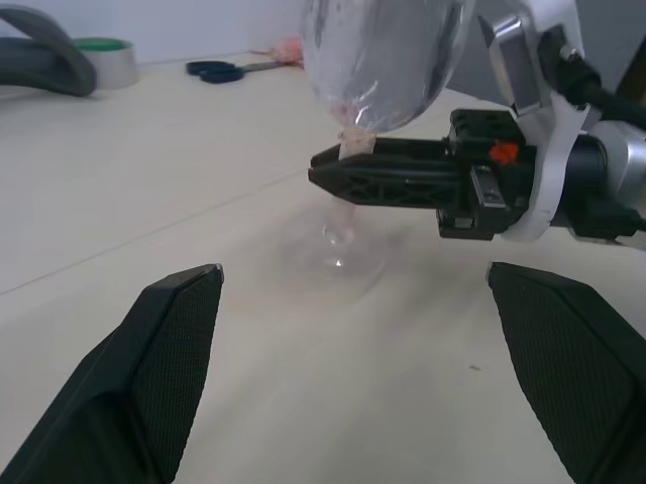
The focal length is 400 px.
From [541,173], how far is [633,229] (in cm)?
5.4

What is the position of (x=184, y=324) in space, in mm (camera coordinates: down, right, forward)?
(15, -27, 76)

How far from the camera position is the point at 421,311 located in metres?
0.24

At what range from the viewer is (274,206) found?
31.4 cm

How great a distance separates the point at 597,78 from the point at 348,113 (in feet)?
0.30

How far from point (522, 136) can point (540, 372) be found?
0.14 meters

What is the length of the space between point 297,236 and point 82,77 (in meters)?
0.34

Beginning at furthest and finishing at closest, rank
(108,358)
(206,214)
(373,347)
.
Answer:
(206,214) > (373,347) > (108,358)

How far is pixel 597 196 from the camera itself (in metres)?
0.18

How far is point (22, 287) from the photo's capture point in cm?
21.9

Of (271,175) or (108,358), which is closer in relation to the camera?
(108,358)

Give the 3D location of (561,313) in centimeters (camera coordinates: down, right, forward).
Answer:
(1.3, 4.4, 7.3)

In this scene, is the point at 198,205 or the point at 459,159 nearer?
the point at 459,159

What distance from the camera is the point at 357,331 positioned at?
22.3 centimetres

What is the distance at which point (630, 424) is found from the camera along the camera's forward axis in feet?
0.19

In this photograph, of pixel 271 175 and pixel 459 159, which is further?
pixel 271 175

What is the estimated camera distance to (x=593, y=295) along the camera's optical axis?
2.89 inches

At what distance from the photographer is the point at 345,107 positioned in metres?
0.17

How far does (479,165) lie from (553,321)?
0.12 m

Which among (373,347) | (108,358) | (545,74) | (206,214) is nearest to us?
(108,358)

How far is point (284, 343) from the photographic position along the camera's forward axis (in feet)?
0.69

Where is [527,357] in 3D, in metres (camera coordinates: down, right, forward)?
(0.024, 0.044, 0.084)

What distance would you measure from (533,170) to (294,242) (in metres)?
0.16
